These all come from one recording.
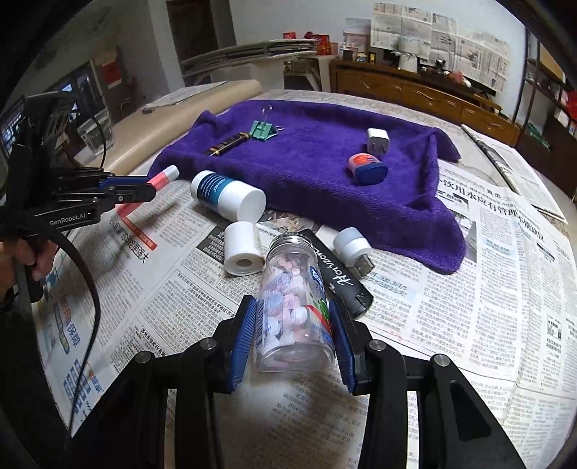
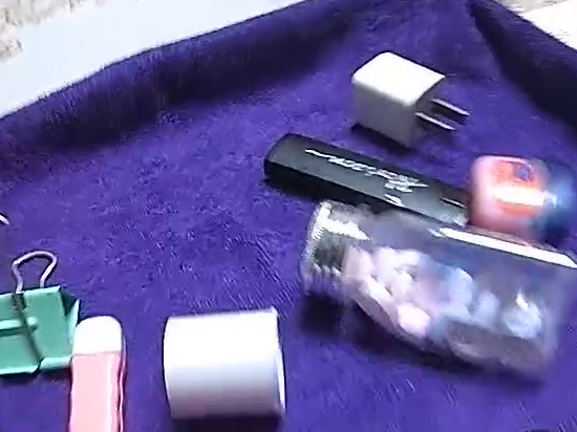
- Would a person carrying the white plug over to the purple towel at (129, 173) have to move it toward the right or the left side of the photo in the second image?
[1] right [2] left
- [2] left
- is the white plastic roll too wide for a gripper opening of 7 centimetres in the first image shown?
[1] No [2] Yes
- [1] No
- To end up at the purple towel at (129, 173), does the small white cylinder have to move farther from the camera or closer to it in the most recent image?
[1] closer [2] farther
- [2] farther
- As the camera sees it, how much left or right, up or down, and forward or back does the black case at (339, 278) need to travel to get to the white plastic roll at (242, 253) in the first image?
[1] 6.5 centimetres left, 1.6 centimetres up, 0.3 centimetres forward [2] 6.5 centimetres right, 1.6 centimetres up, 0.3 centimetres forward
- [1] 6.5 centimetres left, 1.6 centimetres up, 0.3 centimetres forward
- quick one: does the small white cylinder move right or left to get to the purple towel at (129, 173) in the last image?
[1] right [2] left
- [2] left
